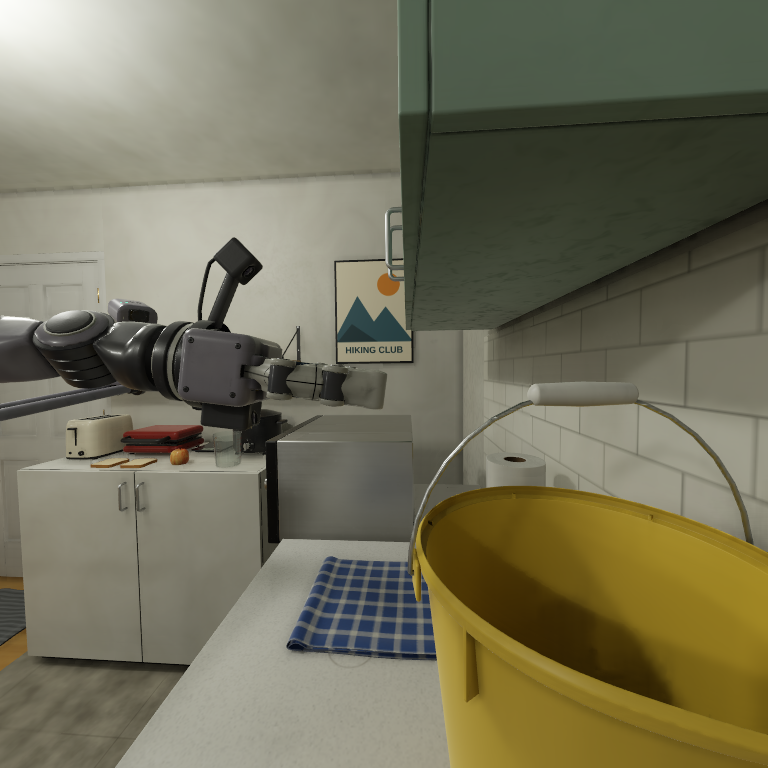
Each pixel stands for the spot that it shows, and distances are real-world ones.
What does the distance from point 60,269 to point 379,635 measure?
8.868 feet

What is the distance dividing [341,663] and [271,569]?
0.280m

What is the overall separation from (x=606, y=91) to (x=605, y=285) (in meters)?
0.419

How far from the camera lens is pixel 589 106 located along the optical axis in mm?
173

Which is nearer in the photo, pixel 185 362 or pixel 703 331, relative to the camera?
pixel 185 362

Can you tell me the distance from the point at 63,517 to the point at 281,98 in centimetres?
199.8

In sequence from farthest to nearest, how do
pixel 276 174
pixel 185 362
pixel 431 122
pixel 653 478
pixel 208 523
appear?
pixel 276 174
pixel 208 523
pixel 653 478
pixel 185 362
pixel 431 122

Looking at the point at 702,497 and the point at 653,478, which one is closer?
the point at 702,497

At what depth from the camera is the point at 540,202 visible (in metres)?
0.272

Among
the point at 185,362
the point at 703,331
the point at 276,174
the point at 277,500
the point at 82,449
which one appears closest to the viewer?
the point at 185,362

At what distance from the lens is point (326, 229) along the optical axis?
185.5 cm

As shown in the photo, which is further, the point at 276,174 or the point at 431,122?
the point at 276,174

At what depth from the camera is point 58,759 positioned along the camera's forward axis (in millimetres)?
1118

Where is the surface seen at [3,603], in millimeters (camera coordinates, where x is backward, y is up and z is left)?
(-1871, -1258, 2181)

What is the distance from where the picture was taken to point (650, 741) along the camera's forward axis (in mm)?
150

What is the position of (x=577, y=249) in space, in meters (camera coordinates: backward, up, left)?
(-0.381, 0.157, -0.226)

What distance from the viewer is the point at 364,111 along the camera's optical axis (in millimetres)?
1386

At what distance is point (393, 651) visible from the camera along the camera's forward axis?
18.48 inches

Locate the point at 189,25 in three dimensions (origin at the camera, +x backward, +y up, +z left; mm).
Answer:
(-1034, 1136, 616)

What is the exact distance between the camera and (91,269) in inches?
78.05

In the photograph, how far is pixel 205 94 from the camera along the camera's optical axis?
4.240 feet

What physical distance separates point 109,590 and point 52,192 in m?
2.265

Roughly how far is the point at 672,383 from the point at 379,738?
52.7 centimetres
